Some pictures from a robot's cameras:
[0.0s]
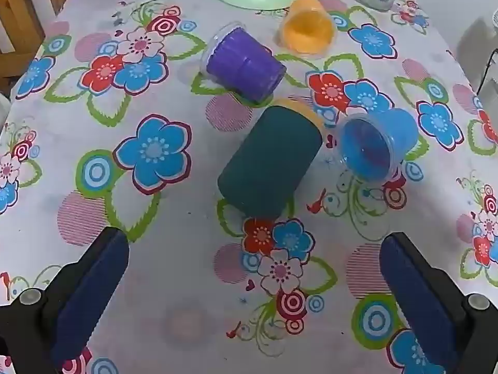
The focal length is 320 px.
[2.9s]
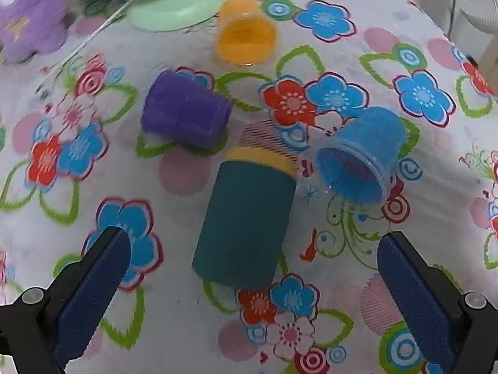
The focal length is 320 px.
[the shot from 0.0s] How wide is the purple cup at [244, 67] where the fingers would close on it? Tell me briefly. About 9.0 centimeters across.
